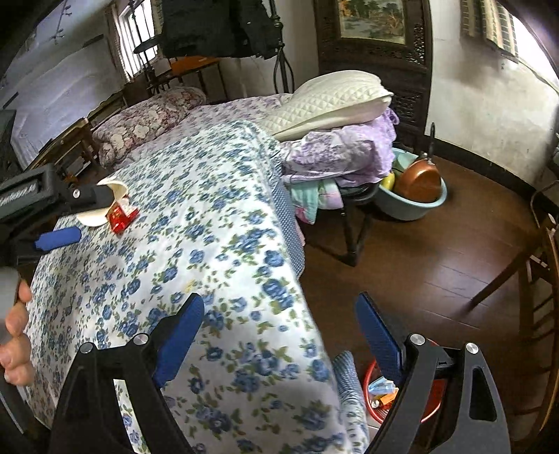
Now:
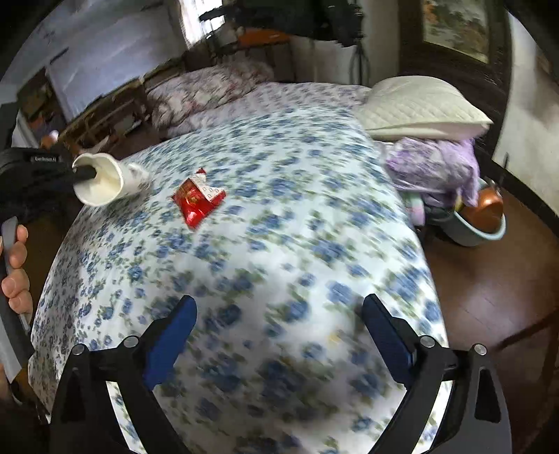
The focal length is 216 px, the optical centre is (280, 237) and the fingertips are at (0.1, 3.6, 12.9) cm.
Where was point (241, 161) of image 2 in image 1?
[152, 183]
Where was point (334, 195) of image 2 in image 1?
[205, 192]
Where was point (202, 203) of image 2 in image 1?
[123, 217]
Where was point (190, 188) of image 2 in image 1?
[116, 207]
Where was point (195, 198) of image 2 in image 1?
[118, 214]
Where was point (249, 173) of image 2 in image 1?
[156, 191]
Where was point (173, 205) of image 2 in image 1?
[108, 224]
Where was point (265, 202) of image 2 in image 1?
[161, 209]
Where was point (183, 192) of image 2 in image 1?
[111, 211]
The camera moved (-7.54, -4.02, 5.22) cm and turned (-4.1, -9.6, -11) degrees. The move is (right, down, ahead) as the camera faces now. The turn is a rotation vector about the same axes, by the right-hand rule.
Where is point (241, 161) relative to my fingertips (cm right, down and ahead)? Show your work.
In image 1: (152, 183)
Lens distortion: too large to triangulate
Estimated depth ≈ 23.7 cm
Right of the camera ≈ -4.5 cm
Down from the camera ≈ -8.9 cm
From the fingertips = (right, down, depth) − fingertips = (-4.5, -8.9, 23.7) − (0.1, 3.6, 12.9) = (-4.6, -12.5, 10.8) cm
Would the fingertips close on that exact spot? no
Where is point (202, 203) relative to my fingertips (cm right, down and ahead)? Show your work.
In image 1: (123, 217)
Lens distortion: too large to triangulate
Estimated depth ≈ 18.0 cm
Right of the camera ≈ -6.9 cm
Down from the camera ≈ -3.0 cm
From the fingertips = (right, down, depth) − fingertips = (-6.9, -3.0, 18.0) − (0.1, 3.6, 12.9) = (-7.0, -6.6, 5.1) cm
Would the fingertips close on that exact spot? no
